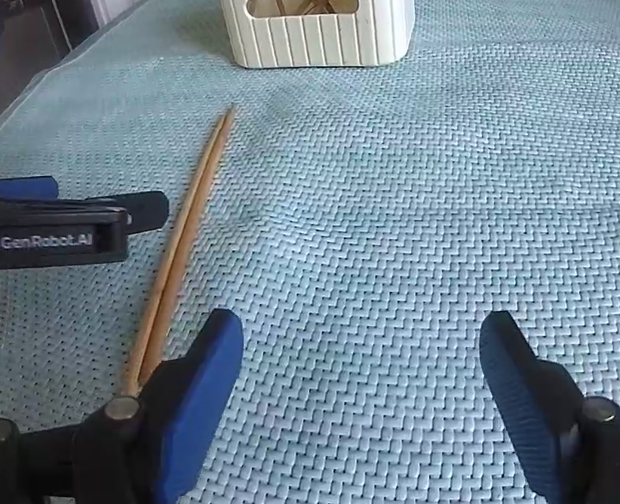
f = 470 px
Is it pixel (483, 310) or pixel (484, 453) that's farther from the camera?
(a) pixel (484, 453) (b) pixel (483, 310)
Answer: (b)
Could you estimate how far pixel (415, 431) is from the camera?
(a) 0.107 metres (b) 0.167 metres
Answer: (b)
Is distance camera to pixel (541, 267) smaller than 0.4 metres?
(a) No (b) Yes
Answer: (b)
does the camera sit more than 0.2 metres from pixel (109, 273)
(a) Yes (b) No
Answer: (a)
Range to pixel (582, 243)?
(a) 0.208 metres (b) 0.354 metres
Answer: (a)
